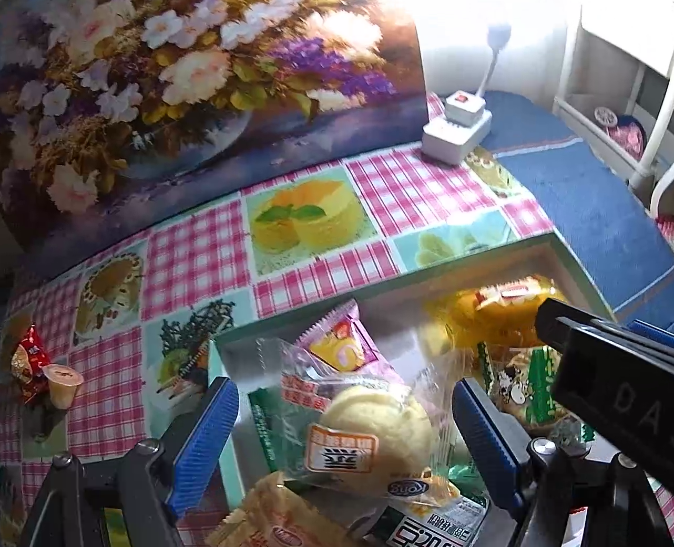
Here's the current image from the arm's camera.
[request] Which object, pixel (208,193) or pixel (549,227), has more distance to the camera?
[reply] pixel (208,193)
[request] Need the farther of pixel (195,232) and pixel (349,251) from the camera.
[reply] pixel (195,232)
[request] I need the actual distance from pixel (195,232) to pixel (132,83), not the on-screen one.
[reply] ~7.4 in
[request] What's the depth of pixel (84,395) in this frame?
[reply] ~9.2 in
[request] How far is pixel (132,83) from me, looking through this camera?
[reply] ~9.6 in
